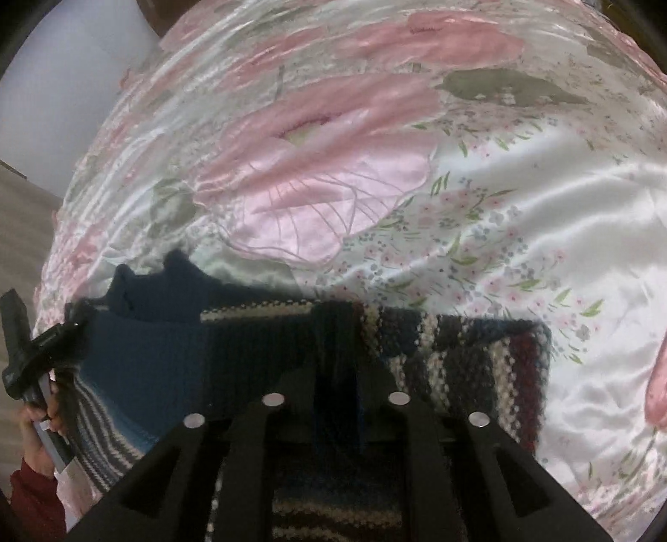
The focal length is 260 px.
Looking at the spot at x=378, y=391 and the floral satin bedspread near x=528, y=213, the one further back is the floral satin bedspread near x=528, y=213.
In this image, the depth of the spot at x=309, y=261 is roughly 15.2 cm.
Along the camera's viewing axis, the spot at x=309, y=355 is 11.7 cm out.
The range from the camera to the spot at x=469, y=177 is 12.4 cm.
